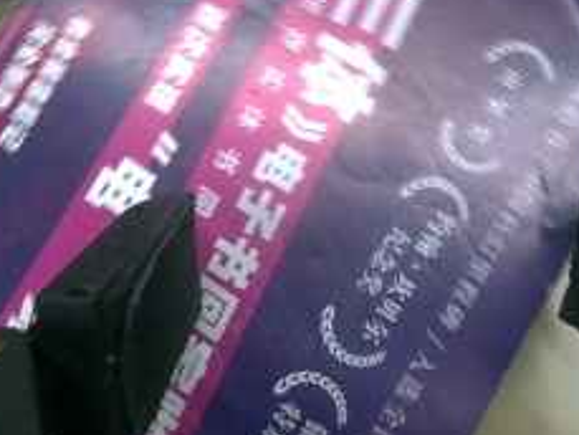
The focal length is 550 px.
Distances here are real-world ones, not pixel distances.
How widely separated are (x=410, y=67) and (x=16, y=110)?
72 mm

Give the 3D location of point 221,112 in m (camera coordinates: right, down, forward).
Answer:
(-0.012, -0.019, 0.098)

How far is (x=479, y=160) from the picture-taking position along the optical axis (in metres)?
0.093

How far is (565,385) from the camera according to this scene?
10.6cm

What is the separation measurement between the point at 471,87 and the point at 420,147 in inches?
0.60

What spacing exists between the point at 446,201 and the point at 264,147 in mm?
33

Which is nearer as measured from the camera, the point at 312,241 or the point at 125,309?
the point at 125,309

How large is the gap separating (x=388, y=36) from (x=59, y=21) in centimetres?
6.1

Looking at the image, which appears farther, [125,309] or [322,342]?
[322,342]

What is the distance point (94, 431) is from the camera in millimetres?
67

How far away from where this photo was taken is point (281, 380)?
89mm

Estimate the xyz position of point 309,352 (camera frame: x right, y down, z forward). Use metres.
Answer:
(0.003, 0.022, 0.089)

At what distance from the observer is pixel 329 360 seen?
0.291 feet

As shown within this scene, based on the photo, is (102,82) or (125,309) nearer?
(125,309)

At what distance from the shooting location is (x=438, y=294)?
3.53 inches

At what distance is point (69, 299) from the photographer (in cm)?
6.4

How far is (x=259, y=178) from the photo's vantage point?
0.313ft

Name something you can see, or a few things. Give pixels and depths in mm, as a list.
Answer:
- poster (307, 74): 98 mm
